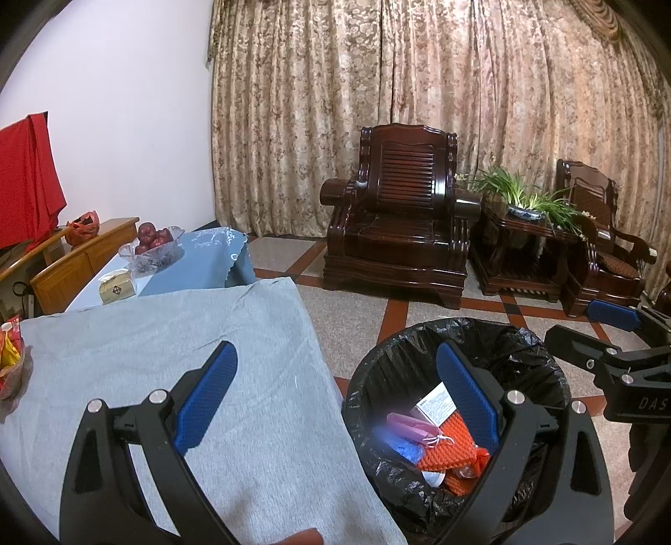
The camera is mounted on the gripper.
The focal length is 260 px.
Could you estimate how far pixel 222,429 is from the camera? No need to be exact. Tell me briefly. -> 275 mm from the camera.
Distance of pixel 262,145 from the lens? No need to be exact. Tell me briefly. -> About 2064 mm.
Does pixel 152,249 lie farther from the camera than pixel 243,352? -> Yes.
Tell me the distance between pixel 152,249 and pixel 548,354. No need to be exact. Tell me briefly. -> Just about 1016 mm.
